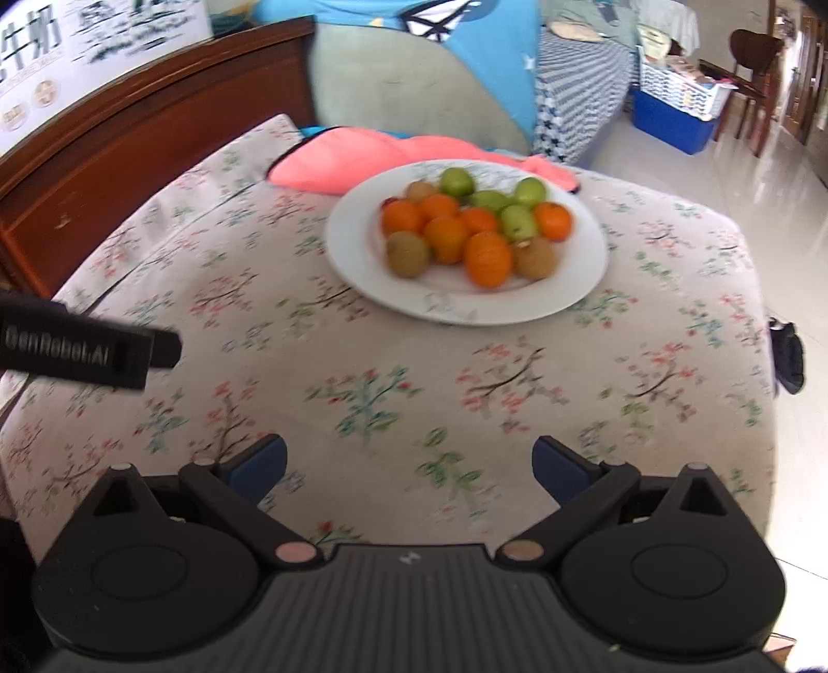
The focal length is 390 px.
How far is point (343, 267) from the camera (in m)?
0.239
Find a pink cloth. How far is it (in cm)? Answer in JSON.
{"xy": [340, 157], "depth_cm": 33.6}
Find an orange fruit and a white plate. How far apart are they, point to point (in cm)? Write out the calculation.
Orange fruit: at (487, 255), depth ≈ 21.6 cm
White plate: at (441, 295), depth ≈ 22.5 cm
Gap across the image ≈ 3.5 cm
Depth gap = 22.5 - 21.6 = 0.9 cm
Straight-line distance = sqrt(gap across the image^2 + depth gap^2) = sqrt(3.5^2 + 0.9^2) = 3.6 cm
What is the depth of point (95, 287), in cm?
27.6
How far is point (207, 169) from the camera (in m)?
0.354
